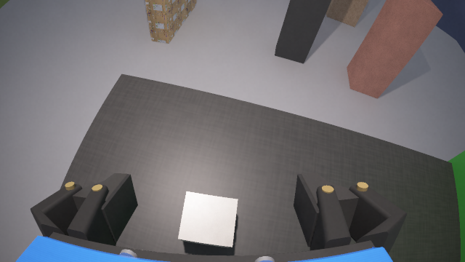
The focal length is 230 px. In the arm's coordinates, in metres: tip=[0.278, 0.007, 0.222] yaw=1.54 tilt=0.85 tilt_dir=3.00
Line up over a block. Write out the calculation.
Block: at (208, 220)
Spot straight below the gripper: (208, 230)
Offset right in the image ~ 0.001 m
Offset up in the image ~ 0.013 m
Image right, in the arm's axes = (cos(yaw), sin(yaw)) = (cos(1.54), sin(1.54)) = (0.031, 1.000)
Image up, in the arm's axes = (-sin(yaw), cos(yaw)) = (-1.000, 0.031)
Move = offset right * image right + offset up * image up = 0.001 * (0.031, 1.000) + 0.013 * (-1.000, 0.031) = (-0.013, 0.001) m
Goal = tip + move = (0.278, 0.007) + (-0.013, 0.001) = (0.265, 0.008) m
Length of the move = sqrt((-0.013)**2 + 0.001**2) = 0.013 m
Lined up to begin with (within 0.02 m)? 0.013 < 0.02, so yes
